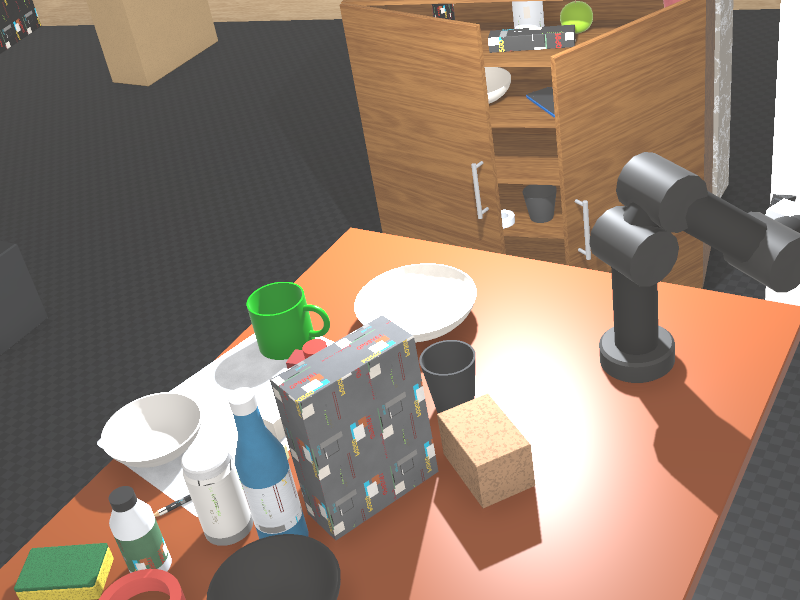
Prompt: When you look at this photo, can you tell me which of the two, pixel (155,532) or the mug at (285,325), is positioned farther away from the camera that took it?
Response: It would be the mug at (285,325).

Prompt: How far does the camera sit from the bottle at (264,471)? Roughly is fine.
Response: Around 1.2 m.

Prompt: what depth is the bowl at (152,429) at
Roughly is fine.
Response: Maybe 1.5 m.

Prompt: How far back from the lens is the sponge at (65,572)? Roughly is fine.
Response: I'd say 1.3 m.

